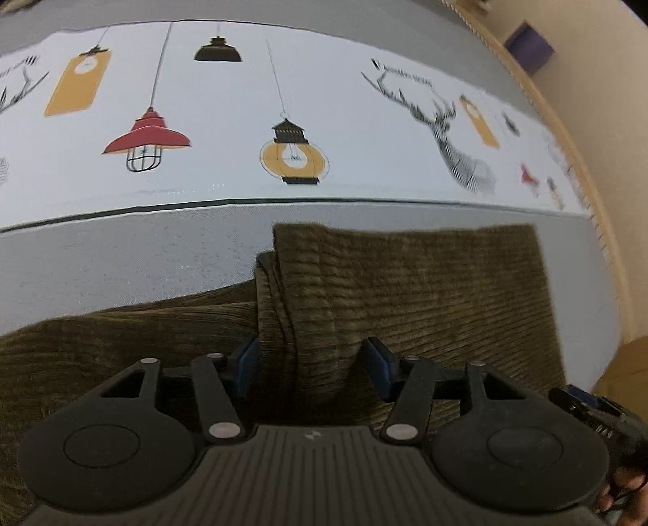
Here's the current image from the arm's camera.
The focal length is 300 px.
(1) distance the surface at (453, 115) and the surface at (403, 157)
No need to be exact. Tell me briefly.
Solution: My estimate is 20cm.
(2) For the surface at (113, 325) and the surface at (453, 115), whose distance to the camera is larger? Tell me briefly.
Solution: The surface at (453, 115) sits farther back.
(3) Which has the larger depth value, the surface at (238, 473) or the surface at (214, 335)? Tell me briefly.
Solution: The surface at (214, 335) is further away.
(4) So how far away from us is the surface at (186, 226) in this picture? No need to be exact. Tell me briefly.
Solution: Depth: 21cm.
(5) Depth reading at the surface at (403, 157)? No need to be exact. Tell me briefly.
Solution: Depth: 33cm.
